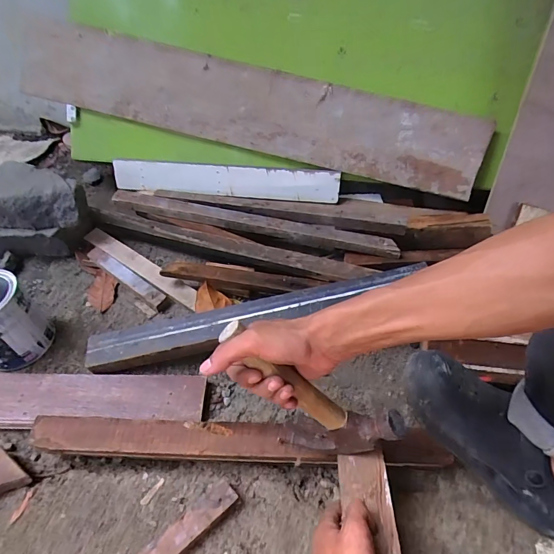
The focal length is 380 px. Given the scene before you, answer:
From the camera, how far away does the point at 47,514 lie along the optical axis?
484 mm

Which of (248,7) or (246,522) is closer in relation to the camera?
(246,522)

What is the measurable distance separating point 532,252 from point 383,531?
1.000 feet

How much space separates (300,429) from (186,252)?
45.5 centimetres

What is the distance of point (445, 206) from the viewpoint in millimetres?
822

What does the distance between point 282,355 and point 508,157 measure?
675 mm

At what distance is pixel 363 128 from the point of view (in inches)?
31.57

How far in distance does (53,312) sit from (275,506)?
509 millimetres

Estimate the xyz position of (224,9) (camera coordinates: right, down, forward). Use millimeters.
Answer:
(-113, -574, 822)

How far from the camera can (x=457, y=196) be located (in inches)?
31.78

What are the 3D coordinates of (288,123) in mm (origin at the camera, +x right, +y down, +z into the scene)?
(23, -316, 787)

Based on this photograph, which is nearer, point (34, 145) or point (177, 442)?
point (177, 442)

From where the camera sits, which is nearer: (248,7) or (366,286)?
(366,286)

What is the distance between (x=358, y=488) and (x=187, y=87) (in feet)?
2.62

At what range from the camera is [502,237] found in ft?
0.98

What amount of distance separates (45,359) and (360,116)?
74.5 cm

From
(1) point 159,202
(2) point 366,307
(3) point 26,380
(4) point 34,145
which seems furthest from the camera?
(4) point 34,145

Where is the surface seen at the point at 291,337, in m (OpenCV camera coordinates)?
(0.013, 0.054, 0.340)

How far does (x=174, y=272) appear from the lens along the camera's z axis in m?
0.68

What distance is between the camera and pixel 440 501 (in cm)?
50.0

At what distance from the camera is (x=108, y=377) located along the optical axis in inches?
23.56

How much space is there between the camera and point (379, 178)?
0.82 meters

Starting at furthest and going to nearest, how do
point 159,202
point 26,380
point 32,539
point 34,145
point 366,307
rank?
1. point 34,145
2. point 159,202
3. point 26,380
4. point 32,539
5. point 366,307
